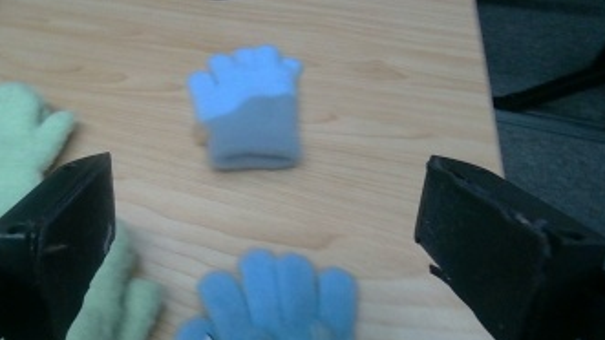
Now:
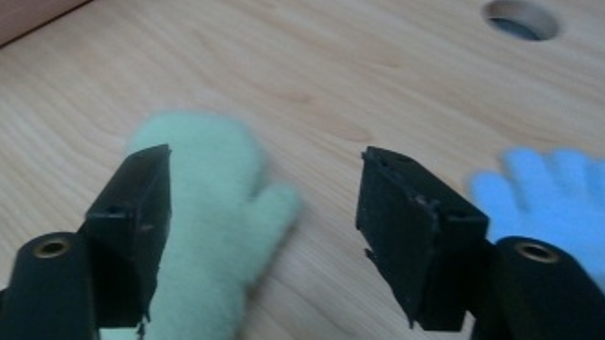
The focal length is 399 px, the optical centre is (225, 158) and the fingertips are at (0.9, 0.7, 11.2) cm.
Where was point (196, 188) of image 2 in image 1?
out of view
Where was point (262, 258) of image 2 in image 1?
[49, 153]
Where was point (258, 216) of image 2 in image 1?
[44, 131]
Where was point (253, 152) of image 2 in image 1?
[33, 96]
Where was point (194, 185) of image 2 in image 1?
out of view
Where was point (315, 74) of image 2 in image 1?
[83, 52]
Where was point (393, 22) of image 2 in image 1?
[136, 9]
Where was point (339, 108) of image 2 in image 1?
[102, 67]
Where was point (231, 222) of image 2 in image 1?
[24, 139]
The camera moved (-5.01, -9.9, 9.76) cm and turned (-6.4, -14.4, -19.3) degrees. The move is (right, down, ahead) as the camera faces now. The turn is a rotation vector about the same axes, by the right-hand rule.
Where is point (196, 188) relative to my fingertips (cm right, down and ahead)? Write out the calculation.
Same point in image 1: out of view, so can't triangulate
Depth ≈ 18.1 cm
Right of the camera = (x − centre x) × depth ÷ focal length = (196 − 225) × 18.1 ÷ 399 = -1.3 cm
Down from the camera = (y − centre y) × depth ÷ focal length = (188 − 158) × 18.1 ÷ 399 = 1.4 cm
From the fingertips = (right, down, depth) − fingertips = (-1.3, 1.4, 18.1) − (0.9, 0.7, 11.2) = (-2.2, 0.7, 6.9) cm
Between the fingers? no
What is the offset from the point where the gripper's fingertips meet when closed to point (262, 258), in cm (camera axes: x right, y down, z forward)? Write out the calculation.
Same point in image 1: (49, 153)
Lens distortion: small
Without the rotation = (49, 153) rotated by (6.4, 14.4, 19.3) degrees = (173, 72)
Parallax in y = 72 − 258 = -186 px
Pixels from centre = 72 − 158 = -86 px
Depth = (focal length × move down − pixels from centre × move ahead) ÷ parallax = (399 × (-9.9) − (-86) × 9.76) ÷ (-186) = (-3950.1 − (-839.36)) ÷ (-186) = -3110.74 ÷ (-186) = 16.7 cm
Right of the camera = (x − centre x) × depth ÷ focal length = (262 − 225) × 16.7 ÷ 399 = 1.5 cm
Down from the camera = (y − centre y) × depth ÷ focal length = (258 − 158) × 16.7 ÷ 399 = 4.2 cm
From the fingertips = (right, down, depth) − fingertips = (1.5, 4.2, 16.7) − (0.9, 0.7, 11.2) = (0.6, 3.5, 5.5) cm
Between the fingers? no
